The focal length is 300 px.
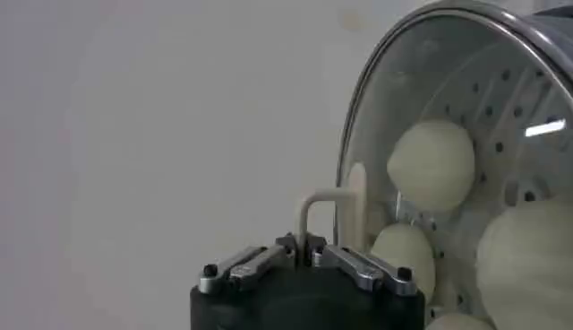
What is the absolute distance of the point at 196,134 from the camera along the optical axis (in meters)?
0.488

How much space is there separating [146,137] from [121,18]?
0.681 ft

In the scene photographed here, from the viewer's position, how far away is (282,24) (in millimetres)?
515

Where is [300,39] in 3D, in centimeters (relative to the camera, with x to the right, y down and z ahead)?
(2.3, -22.7, 51.6)

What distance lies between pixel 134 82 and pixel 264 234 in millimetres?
332

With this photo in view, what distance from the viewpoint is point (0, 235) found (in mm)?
472

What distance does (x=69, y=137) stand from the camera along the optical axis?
47.7 cm

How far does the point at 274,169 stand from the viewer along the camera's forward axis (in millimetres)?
496

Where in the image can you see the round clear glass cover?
[447, 134]

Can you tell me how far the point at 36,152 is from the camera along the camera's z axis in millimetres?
473

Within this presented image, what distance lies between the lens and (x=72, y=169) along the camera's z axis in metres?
0.475

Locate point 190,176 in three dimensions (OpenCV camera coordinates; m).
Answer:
(-0.159, 0.012, 0.483)

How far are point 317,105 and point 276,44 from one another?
12.8 centimetres

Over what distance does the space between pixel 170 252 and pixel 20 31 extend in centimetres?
43.0

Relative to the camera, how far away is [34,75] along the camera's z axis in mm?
476
